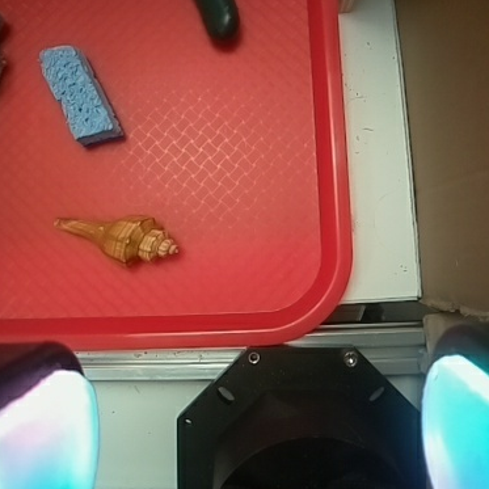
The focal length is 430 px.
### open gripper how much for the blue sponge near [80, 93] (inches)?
About 1 inch, judging by the image.

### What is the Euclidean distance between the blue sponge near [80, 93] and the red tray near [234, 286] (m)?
About 0.16 metres.

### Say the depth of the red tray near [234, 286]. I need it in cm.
Looks like 28 centimetres.

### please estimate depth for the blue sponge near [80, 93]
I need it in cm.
The blue sponge near [80, 93] sits about 27 centimetres away.

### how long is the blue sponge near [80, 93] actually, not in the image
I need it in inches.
Probably 3 inches.

